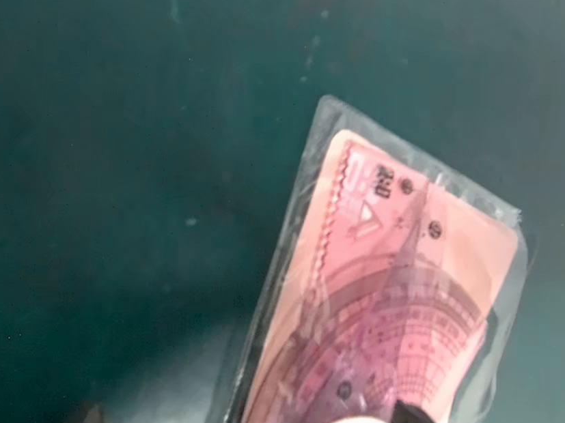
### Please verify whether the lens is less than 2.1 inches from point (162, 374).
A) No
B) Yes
A

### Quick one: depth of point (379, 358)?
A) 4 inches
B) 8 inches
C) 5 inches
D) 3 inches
C

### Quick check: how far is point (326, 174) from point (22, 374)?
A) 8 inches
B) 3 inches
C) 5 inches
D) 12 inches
B

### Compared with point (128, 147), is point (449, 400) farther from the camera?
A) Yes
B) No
A

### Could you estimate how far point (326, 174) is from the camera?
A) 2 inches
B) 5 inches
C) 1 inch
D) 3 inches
B

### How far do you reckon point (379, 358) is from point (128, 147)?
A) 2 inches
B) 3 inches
B

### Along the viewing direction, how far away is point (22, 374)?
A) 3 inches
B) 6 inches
A

